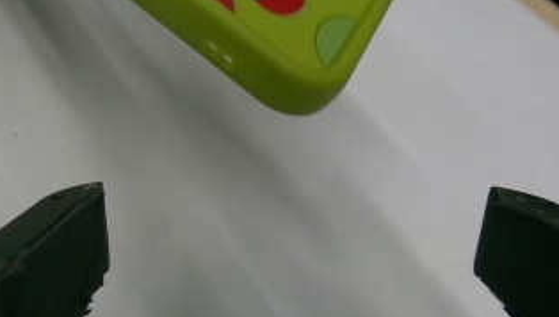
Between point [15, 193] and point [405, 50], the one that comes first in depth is point [15, 193].
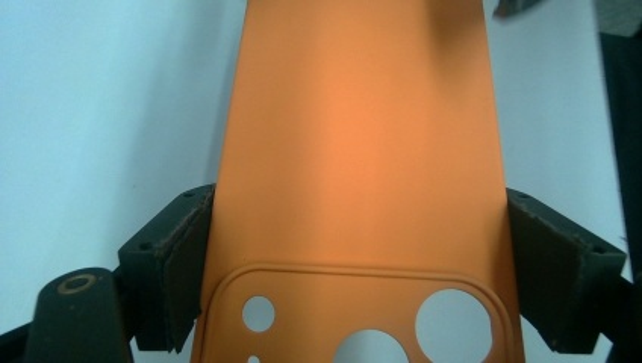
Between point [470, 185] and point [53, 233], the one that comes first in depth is point [470, 185].
